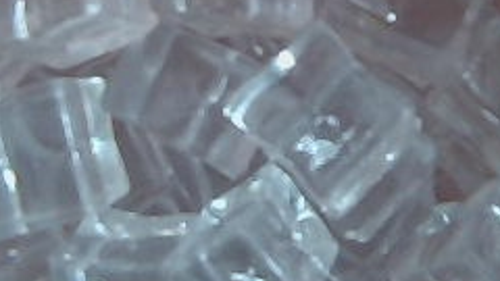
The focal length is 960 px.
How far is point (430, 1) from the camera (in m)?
0.162
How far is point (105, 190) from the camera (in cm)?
17.1
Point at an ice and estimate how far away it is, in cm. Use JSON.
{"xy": [38, 140], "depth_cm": 16.6}
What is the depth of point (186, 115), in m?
0.168
